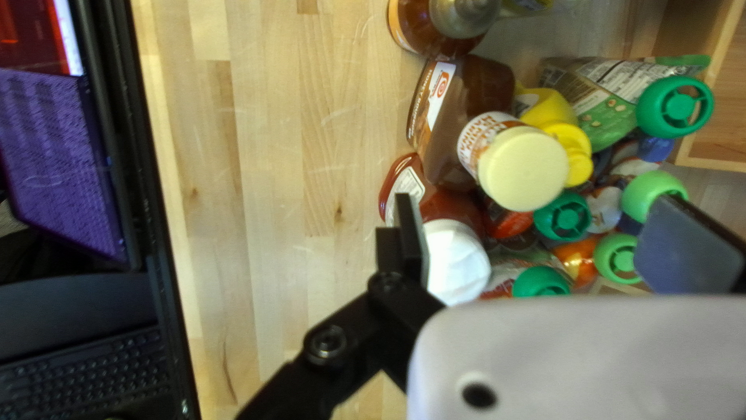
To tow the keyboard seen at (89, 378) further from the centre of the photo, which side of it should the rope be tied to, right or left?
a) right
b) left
b

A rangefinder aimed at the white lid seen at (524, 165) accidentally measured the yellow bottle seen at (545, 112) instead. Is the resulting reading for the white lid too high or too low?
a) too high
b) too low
a

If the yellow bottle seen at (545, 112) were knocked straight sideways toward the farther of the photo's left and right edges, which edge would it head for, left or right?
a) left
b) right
a

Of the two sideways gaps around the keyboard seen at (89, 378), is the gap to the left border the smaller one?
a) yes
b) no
a

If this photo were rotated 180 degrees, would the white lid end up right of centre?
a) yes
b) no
b

